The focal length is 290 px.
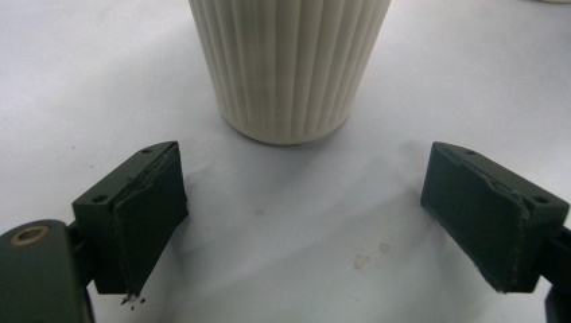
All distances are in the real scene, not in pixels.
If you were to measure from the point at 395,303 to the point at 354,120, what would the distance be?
6.7 centimetres

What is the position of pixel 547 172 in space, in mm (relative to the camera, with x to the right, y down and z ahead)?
(99, 4, 110)

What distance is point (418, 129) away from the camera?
0.384 feet

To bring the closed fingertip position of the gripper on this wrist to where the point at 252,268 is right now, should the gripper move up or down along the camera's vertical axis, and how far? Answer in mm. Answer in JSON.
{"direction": "down", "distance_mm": 32}

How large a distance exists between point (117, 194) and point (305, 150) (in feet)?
0.219

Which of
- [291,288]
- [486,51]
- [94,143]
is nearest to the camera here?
[291,288]

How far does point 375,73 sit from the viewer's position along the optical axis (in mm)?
129

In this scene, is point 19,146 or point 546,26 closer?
point 19,146

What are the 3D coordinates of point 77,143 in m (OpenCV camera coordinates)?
(-0.079, -0.007, 0.110)

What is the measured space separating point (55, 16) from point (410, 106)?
6.70 inches

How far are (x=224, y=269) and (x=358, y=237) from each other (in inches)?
1.77

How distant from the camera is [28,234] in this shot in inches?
2.32

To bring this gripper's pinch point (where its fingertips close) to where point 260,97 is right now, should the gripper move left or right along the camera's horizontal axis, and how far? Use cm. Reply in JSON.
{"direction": "left", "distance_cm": 1.7}

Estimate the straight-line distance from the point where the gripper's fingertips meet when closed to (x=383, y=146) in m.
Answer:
0.029

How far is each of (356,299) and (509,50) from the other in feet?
0.447

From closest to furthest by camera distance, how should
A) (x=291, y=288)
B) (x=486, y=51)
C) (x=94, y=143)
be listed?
(x=291, y=288), (x=94, y=143), (x=486, y=51)

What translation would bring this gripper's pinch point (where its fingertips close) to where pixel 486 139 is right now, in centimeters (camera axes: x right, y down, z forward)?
(7.0, -1.1, 0.4)

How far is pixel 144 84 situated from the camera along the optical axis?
0.405 feet

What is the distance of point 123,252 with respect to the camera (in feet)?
0.204

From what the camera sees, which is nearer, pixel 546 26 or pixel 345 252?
pixel 345 252

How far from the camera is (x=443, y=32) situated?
0.465 ft

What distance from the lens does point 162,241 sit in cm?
7.8

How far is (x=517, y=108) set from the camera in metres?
0.123

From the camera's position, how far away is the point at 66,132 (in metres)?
0.112

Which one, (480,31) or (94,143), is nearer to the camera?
(94,143)

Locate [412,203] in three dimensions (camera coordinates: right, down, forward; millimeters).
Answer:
(45, 15, 103)

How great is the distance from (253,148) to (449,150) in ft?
0.213
